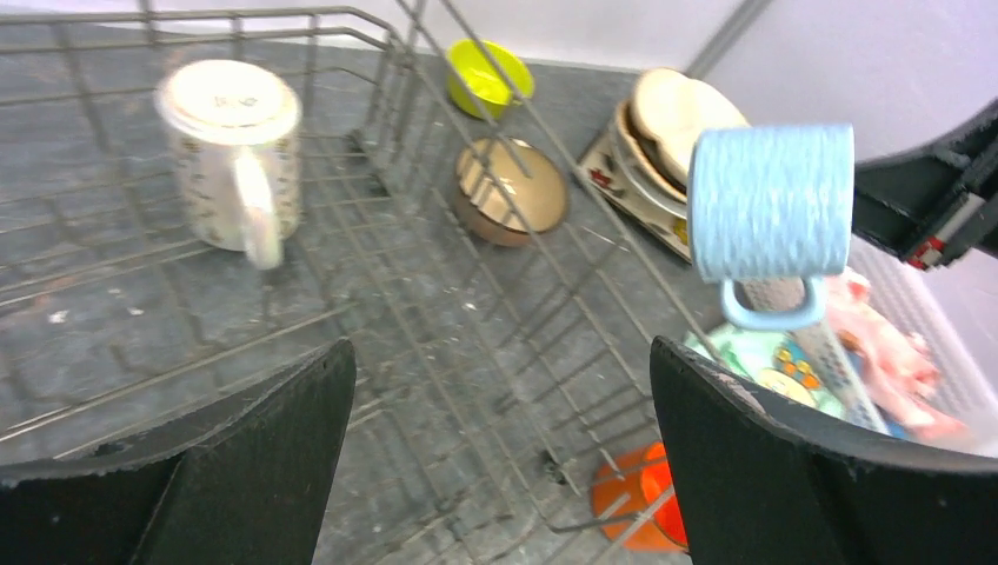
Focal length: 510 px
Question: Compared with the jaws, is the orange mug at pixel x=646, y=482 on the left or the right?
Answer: right

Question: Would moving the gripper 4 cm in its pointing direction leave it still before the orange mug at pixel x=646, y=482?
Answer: yes

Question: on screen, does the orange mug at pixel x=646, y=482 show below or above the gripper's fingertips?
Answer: below

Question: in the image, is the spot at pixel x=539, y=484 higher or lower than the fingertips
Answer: lower

